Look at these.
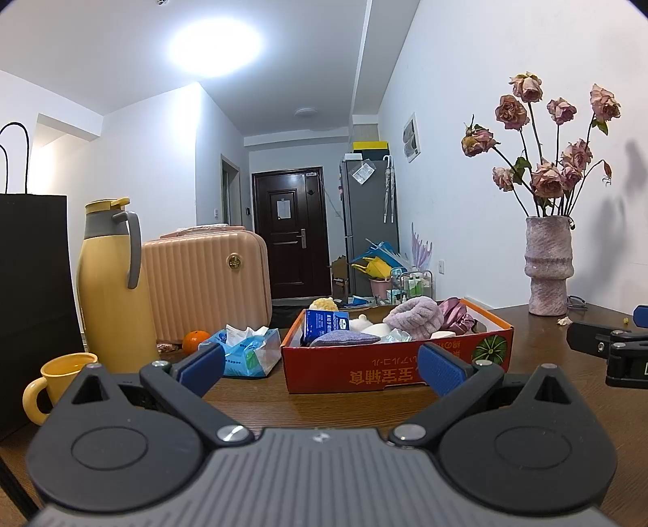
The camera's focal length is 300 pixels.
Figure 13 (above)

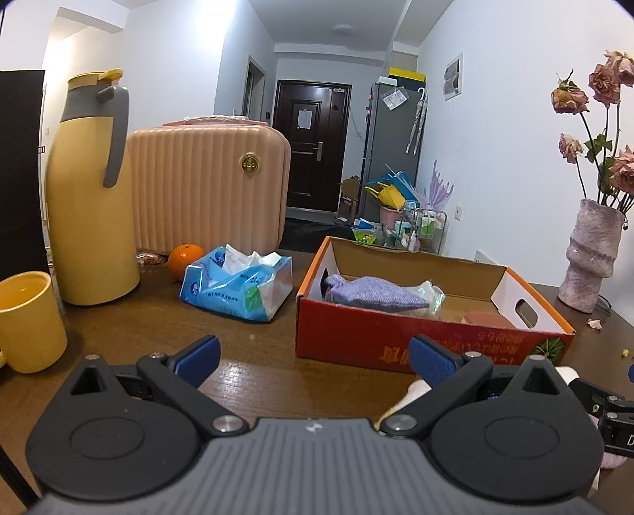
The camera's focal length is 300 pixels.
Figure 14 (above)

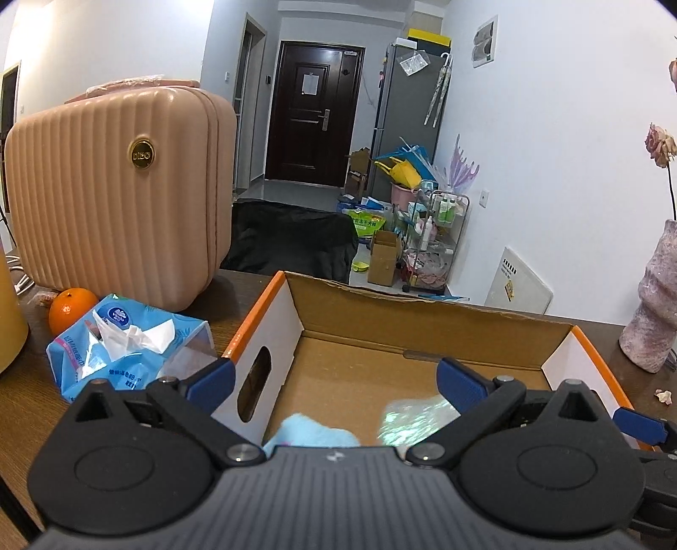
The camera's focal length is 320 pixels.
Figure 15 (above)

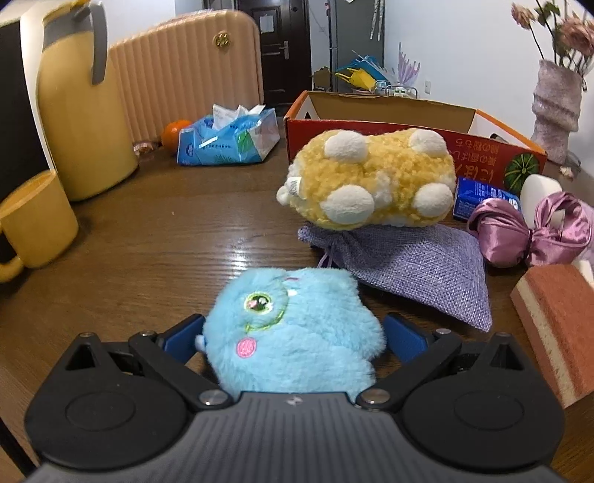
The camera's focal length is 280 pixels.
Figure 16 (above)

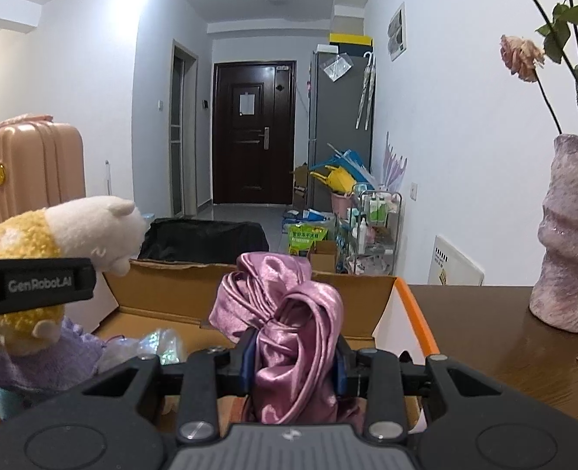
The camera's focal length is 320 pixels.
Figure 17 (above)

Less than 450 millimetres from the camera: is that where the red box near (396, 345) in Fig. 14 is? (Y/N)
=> Y
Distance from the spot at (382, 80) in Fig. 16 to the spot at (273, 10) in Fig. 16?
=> 2890 millimetres
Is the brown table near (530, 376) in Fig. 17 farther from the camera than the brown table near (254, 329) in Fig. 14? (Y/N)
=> N
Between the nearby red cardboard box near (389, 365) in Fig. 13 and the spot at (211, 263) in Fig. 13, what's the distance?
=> 386 millimetres
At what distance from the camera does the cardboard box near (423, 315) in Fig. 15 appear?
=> 294 millimetres
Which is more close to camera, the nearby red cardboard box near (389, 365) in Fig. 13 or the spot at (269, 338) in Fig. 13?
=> The nearby red cardboard box near (389, 365) in Fig. 13
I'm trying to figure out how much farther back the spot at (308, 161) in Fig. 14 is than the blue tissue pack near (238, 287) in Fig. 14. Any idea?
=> 4154 millimetres
